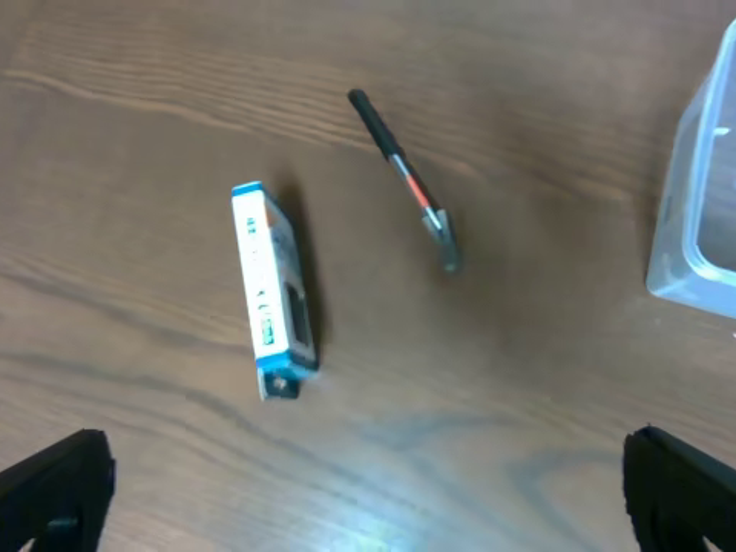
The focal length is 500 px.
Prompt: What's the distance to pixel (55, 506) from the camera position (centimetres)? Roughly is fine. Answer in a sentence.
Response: The estimated depth of pixel (55, 506) from the camera is 8 cm.

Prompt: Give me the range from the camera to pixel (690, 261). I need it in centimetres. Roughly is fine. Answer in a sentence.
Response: Relative to the camera, pixel (690, 261) sits at a depth of 28 cm.

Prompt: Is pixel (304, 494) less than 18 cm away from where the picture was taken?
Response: nope

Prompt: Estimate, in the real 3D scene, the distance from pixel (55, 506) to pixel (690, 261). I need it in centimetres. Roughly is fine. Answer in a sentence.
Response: Pixel (55, 506) and pixel (690, 261) are 32 cm apart.

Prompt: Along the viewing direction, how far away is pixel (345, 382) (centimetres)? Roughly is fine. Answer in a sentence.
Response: The distance from the camera to pixel (345, 382) is 39 cm.

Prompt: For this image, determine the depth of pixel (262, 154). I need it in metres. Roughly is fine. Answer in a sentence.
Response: From the viewpoint of this photo, pixel (262, 154) is 0.45 m away.

